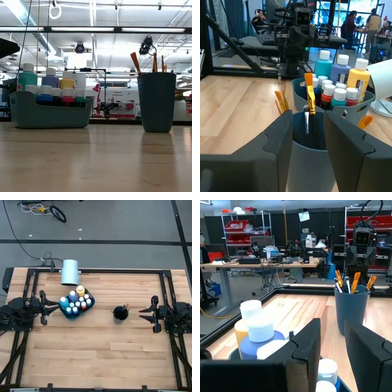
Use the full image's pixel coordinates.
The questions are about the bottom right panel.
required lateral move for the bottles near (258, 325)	Left.
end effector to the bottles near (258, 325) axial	10.3cm.
